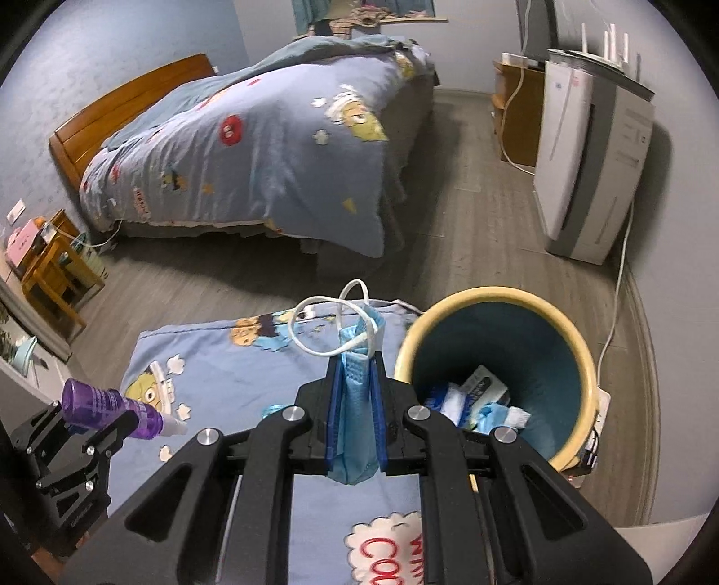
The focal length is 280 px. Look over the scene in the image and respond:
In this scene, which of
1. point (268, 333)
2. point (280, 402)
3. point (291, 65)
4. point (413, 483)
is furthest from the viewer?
point (291, 65)

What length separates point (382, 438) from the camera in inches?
2.70

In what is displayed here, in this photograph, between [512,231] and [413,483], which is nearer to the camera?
[413,483]

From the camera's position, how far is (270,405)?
0.326m

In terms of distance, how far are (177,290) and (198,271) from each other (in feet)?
0.358

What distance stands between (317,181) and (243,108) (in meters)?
0.261

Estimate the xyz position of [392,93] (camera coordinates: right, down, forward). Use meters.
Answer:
(0.103, -0.561, 0.619)

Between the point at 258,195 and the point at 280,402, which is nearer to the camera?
the point at 280,402

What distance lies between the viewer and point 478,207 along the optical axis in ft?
2.867

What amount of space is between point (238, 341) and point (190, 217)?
0.555 metres

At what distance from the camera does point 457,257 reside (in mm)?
742

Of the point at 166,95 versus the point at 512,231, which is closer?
the point at 512,231

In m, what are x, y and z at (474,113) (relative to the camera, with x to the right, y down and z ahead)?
(0.914, -1.390, 1.644)

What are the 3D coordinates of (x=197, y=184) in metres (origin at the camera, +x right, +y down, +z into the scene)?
(-0.434, -0.301, 0.627)

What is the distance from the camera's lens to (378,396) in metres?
0.088

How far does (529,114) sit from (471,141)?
44.8cm

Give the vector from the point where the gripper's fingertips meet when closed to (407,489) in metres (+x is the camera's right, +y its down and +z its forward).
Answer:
(0.052, 0.165, 0.101)

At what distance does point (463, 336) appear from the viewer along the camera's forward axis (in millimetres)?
388

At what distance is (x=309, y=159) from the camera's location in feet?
1.529

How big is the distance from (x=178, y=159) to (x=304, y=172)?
1.503 feet

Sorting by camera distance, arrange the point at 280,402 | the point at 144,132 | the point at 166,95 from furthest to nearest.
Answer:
the point at 166,95 → the point at 144,132 → the point at 280,402

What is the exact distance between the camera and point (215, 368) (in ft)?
1.229

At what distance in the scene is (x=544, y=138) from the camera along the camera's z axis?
0.661m

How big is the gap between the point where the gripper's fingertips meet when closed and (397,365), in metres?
0.180

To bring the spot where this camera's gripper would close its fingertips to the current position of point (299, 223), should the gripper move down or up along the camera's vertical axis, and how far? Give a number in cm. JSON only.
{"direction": "up", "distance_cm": 18.6}

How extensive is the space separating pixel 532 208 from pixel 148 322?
1464 millimetres

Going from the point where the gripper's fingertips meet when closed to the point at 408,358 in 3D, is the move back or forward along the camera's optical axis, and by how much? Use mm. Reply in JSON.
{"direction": "forward", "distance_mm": 172}
